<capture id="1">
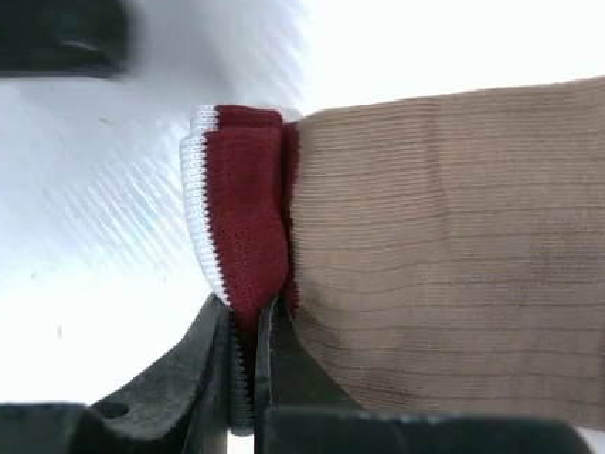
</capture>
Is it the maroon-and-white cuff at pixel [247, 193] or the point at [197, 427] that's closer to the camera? point at [197, 427]
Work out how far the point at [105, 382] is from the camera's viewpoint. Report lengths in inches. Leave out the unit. 6.9
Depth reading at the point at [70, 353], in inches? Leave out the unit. 7.0
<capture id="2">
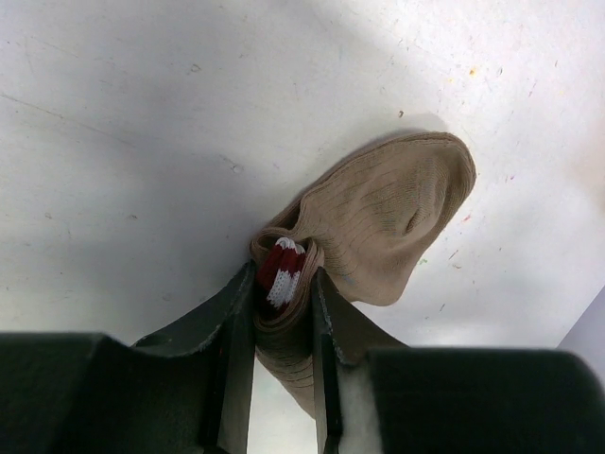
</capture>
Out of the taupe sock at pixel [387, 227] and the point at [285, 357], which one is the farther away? taupe sock at pixel [387, 227]
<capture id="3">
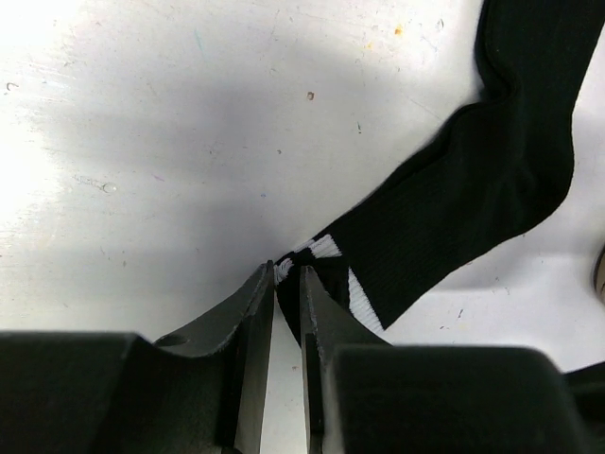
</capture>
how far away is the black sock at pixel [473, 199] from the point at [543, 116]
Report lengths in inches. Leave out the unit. 2.5
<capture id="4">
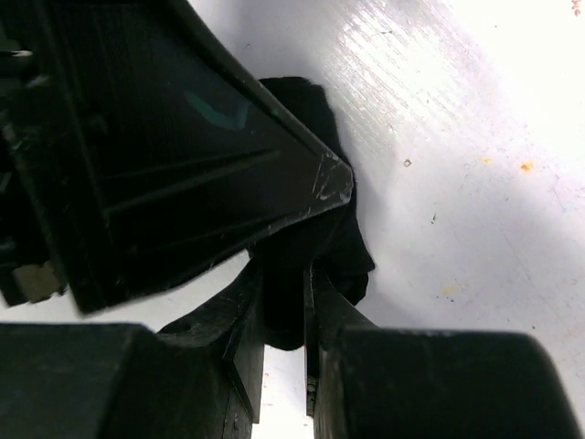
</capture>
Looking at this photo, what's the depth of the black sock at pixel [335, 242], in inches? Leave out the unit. 6.0
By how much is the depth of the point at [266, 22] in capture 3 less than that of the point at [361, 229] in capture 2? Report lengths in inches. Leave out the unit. 1.9
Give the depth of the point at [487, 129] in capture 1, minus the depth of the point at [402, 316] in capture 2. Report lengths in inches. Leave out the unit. -4.4
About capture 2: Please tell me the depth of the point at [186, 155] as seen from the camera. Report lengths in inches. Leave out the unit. 4.5
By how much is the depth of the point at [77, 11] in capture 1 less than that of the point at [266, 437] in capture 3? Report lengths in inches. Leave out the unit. 3.8
